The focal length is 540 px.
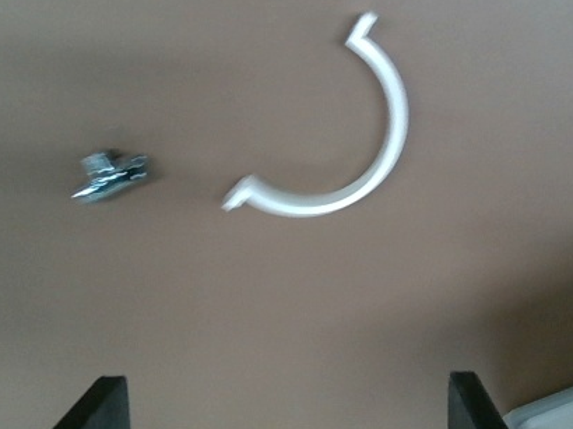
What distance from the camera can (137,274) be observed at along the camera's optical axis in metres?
0.51

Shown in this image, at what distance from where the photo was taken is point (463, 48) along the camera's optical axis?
1.395 feet

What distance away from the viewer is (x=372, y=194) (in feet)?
1.56

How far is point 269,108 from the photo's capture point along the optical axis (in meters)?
0.45

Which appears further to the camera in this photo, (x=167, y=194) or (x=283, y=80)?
(x=167, y=194)

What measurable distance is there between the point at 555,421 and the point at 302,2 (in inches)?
18.56

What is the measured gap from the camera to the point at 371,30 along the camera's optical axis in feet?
1.39

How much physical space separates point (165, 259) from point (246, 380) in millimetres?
152

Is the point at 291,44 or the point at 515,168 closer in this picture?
the point at 291,44

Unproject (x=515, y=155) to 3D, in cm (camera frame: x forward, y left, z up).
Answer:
(45.8, -20.0, 5.1)

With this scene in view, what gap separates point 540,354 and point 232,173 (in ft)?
1.16

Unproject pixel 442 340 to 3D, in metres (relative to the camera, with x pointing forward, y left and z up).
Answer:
(0.532, -0.154, -0.124)

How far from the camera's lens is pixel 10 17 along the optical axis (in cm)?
42.9

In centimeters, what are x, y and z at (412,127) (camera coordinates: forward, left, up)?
(45.2, -10.8, 7.4)

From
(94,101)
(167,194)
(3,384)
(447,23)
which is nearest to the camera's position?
(447,23)

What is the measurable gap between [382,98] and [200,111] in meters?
0.15

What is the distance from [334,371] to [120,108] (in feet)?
1.05

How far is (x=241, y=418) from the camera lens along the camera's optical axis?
1.880 feet

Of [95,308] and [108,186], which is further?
[95,308]

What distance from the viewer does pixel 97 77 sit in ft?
1.46

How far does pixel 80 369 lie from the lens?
1.819ft

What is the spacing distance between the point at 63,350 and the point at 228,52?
330mm

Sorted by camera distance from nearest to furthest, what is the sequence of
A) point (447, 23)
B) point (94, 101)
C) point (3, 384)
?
1. point (447, 23)
2. point (94, 101)
3. point (3, 384)
